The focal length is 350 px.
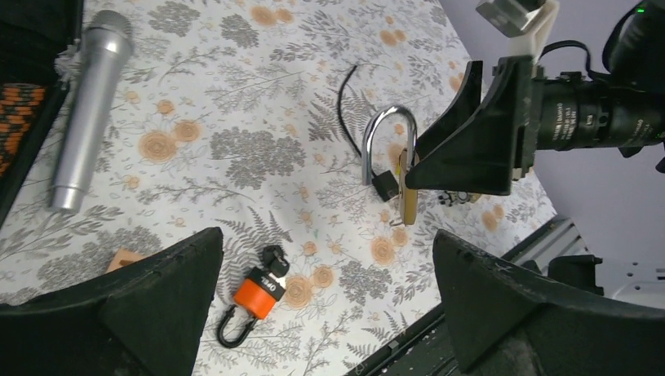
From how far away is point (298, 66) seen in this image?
1.824 feet

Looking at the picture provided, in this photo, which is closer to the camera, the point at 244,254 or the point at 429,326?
the point at 244,254

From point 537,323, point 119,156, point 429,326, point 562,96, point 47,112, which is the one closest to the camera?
point 537,323

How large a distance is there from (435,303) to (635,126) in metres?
0.343

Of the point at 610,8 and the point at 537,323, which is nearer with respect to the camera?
the point at 537,323

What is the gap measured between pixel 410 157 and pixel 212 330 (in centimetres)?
27.1

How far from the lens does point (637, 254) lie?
2.334 feet

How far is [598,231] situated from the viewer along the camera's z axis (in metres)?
0.754

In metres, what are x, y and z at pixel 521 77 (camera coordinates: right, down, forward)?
(0.131, -0.076, 0.243)

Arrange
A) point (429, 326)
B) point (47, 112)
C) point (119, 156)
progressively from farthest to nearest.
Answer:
point (429, 326) > point (119, 156) > point (47, 112)

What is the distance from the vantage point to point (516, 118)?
25.0cm

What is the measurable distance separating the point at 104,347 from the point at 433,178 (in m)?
0.253

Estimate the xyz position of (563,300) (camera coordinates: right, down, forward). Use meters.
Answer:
(0.048, 0.024, 0.073)

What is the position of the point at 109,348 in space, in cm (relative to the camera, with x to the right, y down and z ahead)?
(-4.8, 3.5, 7.4)

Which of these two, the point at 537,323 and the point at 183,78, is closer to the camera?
the point at 537,323

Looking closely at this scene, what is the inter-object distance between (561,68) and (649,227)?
0.357m

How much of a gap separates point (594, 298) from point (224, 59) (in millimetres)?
510

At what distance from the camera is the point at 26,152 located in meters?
0.314

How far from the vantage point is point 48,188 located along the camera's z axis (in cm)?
34.0

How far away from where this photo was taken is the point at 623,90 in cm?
26.8

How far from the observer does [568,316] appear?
6.4 cm

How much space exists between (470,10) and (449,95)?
26.1cm

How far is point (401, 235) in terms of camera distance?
0.536 m
